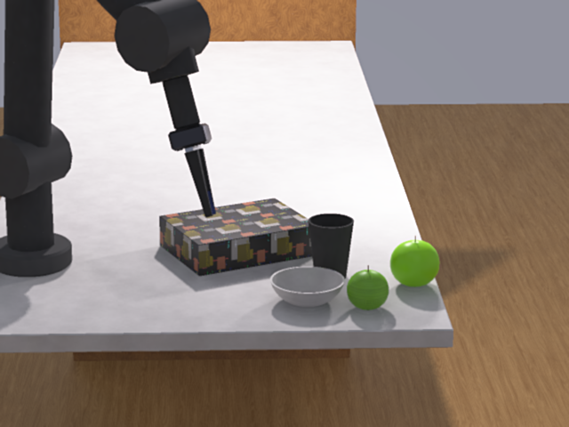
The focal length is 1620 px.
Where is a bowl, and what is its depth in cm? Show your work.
Pixel: (307, 286)
Edge pixels: (272, 286), (342, 286)
Span in the image = 342 - 272 = 70 px
Real span ~ 10.7 cm
Distance from the camera = focal length * real span / span in the image = 1620 * 10.7 / 70 = 247.6 cm
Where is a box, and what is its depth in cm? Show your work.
Pixel: (236, 237)
Edge pixels: (164, 248), (307, 226)
Span in the image = sqrt((307 - 164)**2 + (248 - 226)**2) = 145 px
Real span ~ 24.6 cm
Distance from the camera = focal length * real span / span in the image = 1620 * 24.6 / 145 = 274.8 cm
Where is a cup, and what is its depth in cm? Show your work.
Pixel: (331, 241)
Edge pixels: (310, 241), (350, 247)
Span in the image = sqrt((350 - 310)**2 + (247 - 241)**2) = 40 px
Real span ~ 6.4 cm
Distance from the camera = focal length * real span / span in the image = 1620 * 6.4 / 40 = 259.2 cm
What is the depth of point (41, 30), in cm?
249.5
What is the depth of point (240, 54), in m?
4.09
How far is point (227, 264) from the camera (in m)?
2.63
